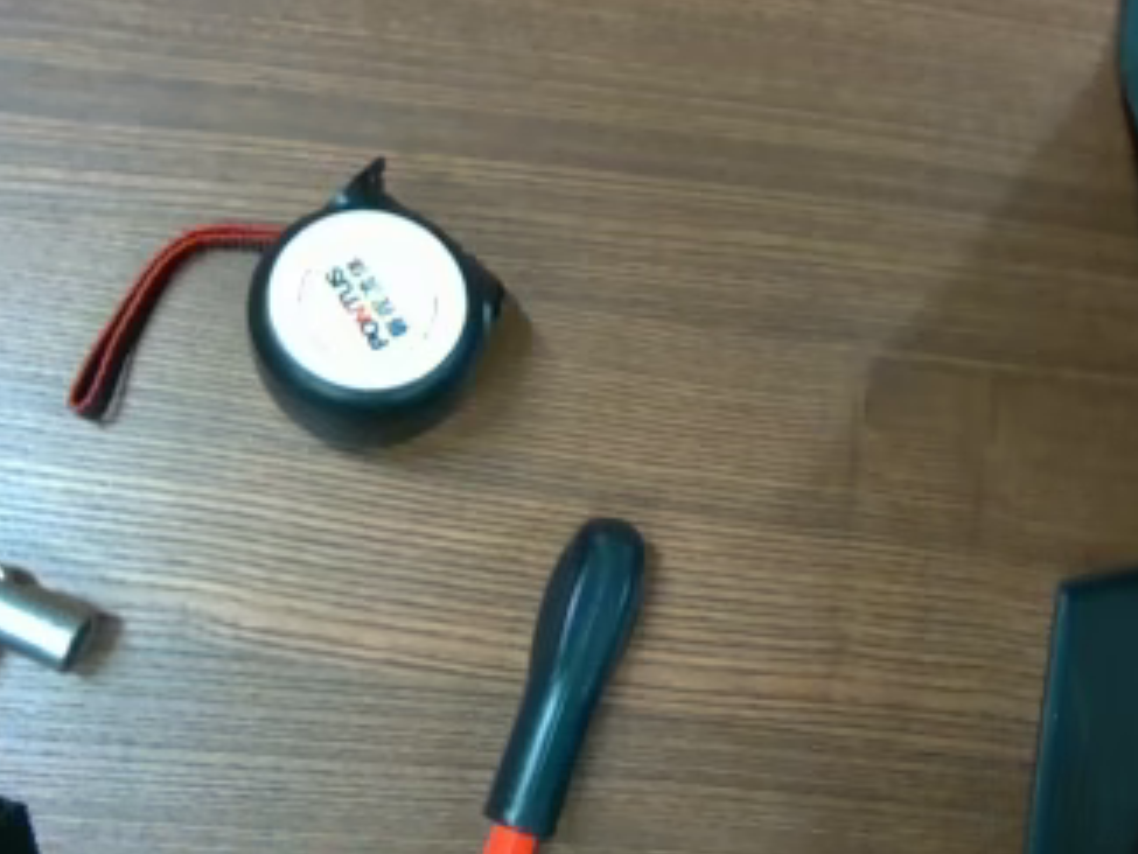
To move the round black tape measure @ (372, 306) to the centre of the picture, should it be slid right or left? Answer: right
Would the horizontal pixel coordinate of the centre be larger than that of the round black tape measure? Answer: yes
